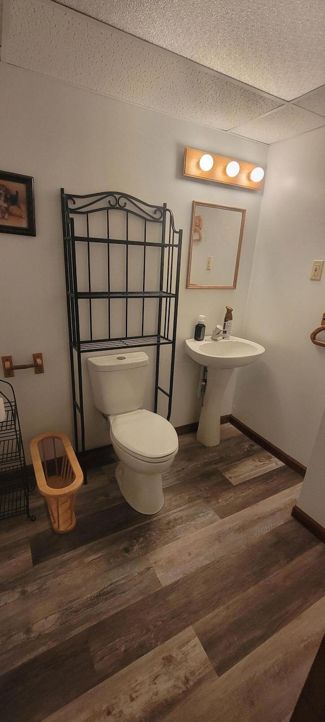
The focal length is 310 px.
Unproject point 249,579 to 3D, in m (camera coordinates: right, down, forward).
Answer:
(0.40, 1.00, 1.41)

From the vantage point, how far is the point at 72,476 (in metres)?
1.89

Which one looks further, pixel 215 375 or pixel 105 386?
pixel 215 375

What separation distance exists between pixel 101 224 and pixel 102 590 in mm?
1803

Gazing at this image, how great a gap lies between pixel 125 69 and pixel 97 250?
0.78m

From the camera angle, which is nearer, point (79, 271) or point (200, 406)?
point (79, 271)

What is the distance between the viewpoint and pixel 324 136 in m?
1.71

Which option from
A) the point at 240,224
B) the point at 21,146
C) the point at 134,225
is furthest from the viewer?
the point at 240,224

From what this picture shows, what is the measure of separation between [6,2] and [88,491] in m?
2.14

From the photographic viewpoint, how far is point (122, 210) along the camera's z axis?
1.73m

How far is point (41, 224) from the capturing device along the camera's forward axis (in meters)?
1.56

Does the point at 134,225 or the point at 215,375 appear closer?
the point at 134,225

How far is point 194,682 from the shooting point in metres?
1.07

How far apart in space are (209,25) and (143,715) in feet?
7.48

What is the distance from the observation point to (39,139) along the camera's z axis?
4.76 feet

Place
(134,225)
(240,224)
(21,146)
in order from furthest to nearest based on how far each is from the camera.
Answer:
(240,224), (134,225), (21,146)

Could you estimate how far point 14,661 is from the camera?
1.09 meters

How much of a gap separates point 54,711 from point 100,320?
163cm

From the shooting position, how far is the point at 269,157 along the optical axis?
207 centimetres

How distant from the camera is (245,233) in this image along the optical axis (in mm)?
2188

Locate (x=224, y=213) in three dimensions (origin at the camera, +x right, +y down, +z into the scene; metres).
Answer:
(0.42, -0.99, 2.06)

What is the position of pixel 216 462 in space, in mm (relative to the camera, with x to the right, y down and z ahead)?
(384, 727, 2199)

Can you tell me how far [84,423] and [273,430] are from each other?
137cm
